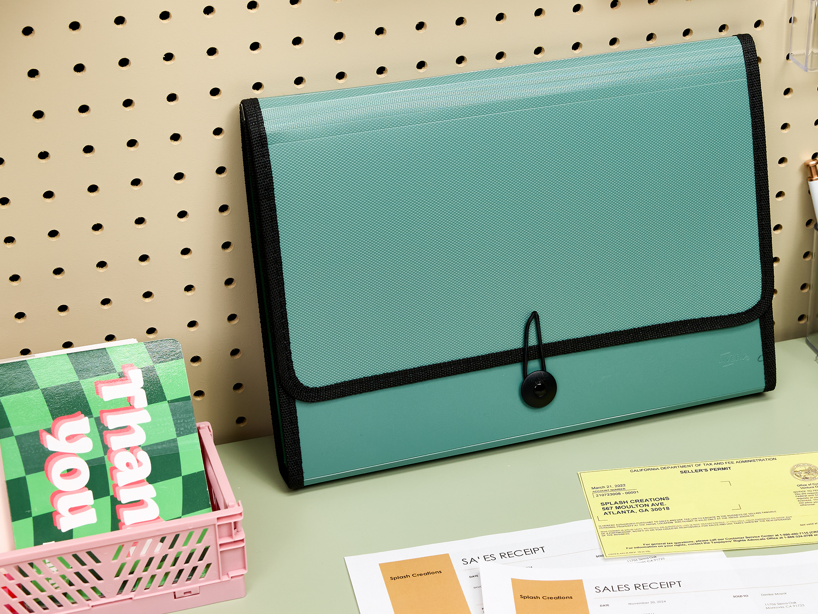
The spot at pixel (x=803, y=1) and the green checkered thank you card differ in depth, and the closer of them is the green checkered thank you card.
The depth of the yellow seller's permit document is 89.7 cm.
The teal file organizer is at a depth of 91.5 cm.
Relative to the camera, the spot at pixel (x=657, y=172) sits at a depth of 93.8 cm.
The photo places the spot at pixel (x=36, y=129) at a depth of 86.0 cm.
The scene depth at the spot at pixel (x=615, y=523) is 88.3 cm.
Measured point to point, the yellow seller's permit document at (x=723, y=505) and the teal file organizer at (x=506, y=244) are 20.8 cm apart.
